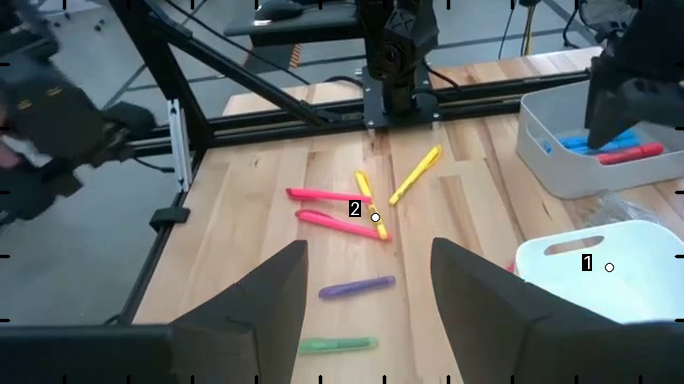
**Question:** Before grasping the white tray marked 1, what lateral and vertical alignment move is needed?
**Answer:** 267 mm to the right and 138 mm down to line up with the white tray marked 1.

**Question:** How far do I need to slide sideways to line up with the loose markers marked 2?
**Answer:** Just about 37 mm to the right.

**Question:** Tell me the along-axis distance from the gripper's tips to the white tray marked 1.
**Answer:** Close to 207 mm.

